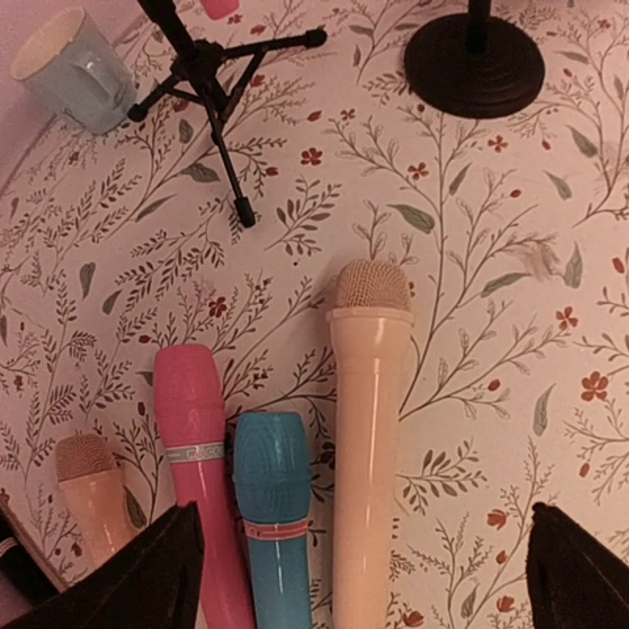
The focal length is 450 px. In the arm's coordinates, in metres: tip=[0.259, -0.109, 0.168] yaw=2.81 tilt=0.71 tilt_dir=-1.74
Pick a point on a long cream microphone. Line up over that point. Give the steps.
Long cream microphone: at (370, 320)
Where the gripper would land: (400, 470)
Offset right in the picture ≈ -0.013 m
Offset up in the picture ≈ 0.079 m
Picture right, in the arm's axes = (cos(yaw), sin(yaw)) = (cos(2.81), sin(2.81)) = (-0.946, 0.326)
Picture up, in the arm's axes = (-sin(yaw), cos(yaw)) = (-0.326, -0.946)
Move = offset right * picture right + offset up * picture up = -0.013 * (-0.946, 0.326) + 0.079 * (-0.326, -0.946) = (-0.013, -0.079) m
New position = tip + move = (0.259, -0.109) + (-0.013, -0.079) = (0.246, -0.188) m
Length of the move = sqrt((-0.013)^2 + (-0.079)^2) = 0.080 m
Lined up before moving (within 0.02 m)? 0.080 >= 0.02, so no
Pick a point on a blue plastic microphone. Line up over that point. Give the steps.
Blue plastic microphone: at (270, 442)
Where the gripper would land: (400, 470)
Offset right in the picture ≈ -0.068 m
Offset up in the picture ≈ 0.016 m
Picture right, in the arm's axes = (cos(yaw), sin(yaw)) = (cos(2.81), sin(2.81)) = (-0.946, 0.326)
Picture up, in the arm's axes = (-sin(yaw), cos(yaw)) = (-0.326, -0.946)
Move = offset right * picture right + offset up * picture up = -0.068 * (-0.946, 0.326) + 0.016 * (-0.326, -0.946) = (0.059, -0.037) m
New position = tip + move = (0.259, -0.109) + (0.059, -0.037) = (0.318, -0.146) m
Length of the move = sqrt(0.059^2 + (-0.037)^2) = 0.070 m
Lined up before moving (within 0.02 m)? 0.070 >= 0.02, so no
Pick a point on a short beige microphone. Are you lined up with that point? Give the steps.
Short beige microphone: at (91, 478)
Where the gripper would land: (400, 470)
Offset right in the picture ≈ -0.194 m
Offset up in the picture ≈ -0.018 m
Picture right, in the arm's axes = (cos(yaw), sin(yaw)) = (cos(2.81), sin(2.81)) = (-0.946, 0.326)
Picture up, in the arm's axes = (-sin(yaw), cos(yaw)) = (-0.326, -0.946)
Move = offset right * picture right + offset up * picture up = -0.194 * (-0.946, 0.326) + (-0.018) * (-0.326, -0.946) = (0.189, -0.046) m
New position = tip + move = (0.259, -0.109) + (0.189, -0.046) = (0.448, -0.155) m
Length of the move = sqrt(0.189^2 + (-0.046)^2) = 0.195 m
Lined up (within 0.02 m)? 0.195 >= 0.02, so no
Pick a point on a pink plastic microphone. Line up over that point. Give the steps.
Pink plastic microphone: at (186, 380)
Where the gripper would land: (400, 470)
Offset right in the picture ≈ -0.122 m
Offset up in the picture ≈ 0.049 m
Picture right, in the arm's axes = (cos(yaw), sin(yaw)) = (cos(2.81), sin(2.81)) = (-0.946, 0.326)
Picture up, in the arm's axes = (-sin(yaw), cos(yaw)) = (-0.326, -0.946)
Move = offset right * picture right + offset up * picture up = -0.122 * (-0.946, 0.326) + 0.049 * (-0.326, -0.946) = (0.099, -0.086) m
New position = tip + move = (0.259, -0.109) + (0.099, -0.086) = (0.358, -0.195) m
Length of the move = sqrt(0.099^2 + (-0.086)^2) = 0.131 m
Lined up before moving (within 0.02 m)? 0.131 >= 0.02, so no
